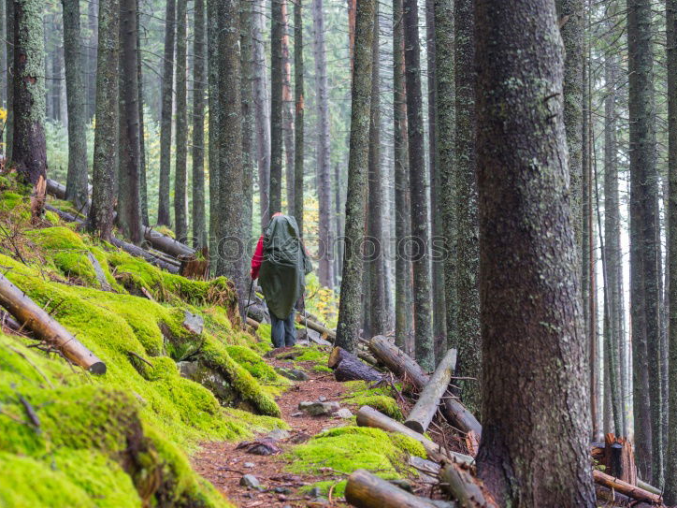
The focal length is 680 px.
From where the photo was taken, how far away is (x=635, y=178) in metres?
14.8

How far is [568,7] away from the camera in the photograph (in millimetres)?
10075

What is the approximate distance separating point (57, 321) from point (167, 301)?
5.18 m

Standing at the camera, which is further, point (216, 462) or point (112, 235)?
point (112, 235)

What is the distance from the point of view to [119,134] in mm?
16092

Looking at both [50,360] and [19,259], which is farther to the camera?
[19,259]

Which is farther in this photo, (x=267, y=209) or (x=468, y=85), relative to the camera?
(x=267, y=209)

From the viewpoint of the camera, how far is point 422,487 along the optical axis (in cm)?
516

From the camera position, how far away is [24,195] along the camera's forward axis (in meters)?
10.2

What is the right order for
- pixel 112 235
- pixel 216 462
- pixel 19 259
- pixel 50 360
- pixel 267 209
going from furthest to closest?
pixel 267 209 → pixel 112 235 → pixel 19 259 → pixel 216 462 → pixel 50 360

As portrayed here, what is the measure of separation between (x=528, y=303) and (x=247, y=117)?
11.7m

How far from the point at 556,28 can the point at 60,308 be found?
14.7 ft

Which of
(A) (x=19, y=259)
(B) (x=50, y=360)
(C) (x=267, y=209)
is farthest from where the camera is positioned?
(C) (x=267, y=209)

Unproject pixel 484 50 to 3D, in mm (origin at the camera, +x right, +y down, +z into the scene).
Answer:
(1025, -1429, 4859)

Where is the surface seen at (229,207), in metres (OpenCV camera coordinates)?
(-1.87, -0.80, 11.51)

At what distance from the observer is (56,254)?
8027 mm

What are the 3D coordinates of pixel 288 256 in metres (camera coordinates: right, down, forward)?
(-0.88, 0.05, 11.87)

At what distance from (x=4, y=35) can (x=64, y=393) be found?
22.4 m

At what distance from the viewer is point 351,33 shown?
21.5 m

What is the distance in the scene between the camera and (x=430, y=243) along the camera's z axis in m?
14.6

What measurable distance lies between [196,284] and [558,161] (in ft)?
24.9

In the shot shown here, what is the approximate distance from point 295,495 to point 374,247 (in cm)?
1312

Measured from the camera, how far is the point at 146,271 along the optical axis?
10.0 meters
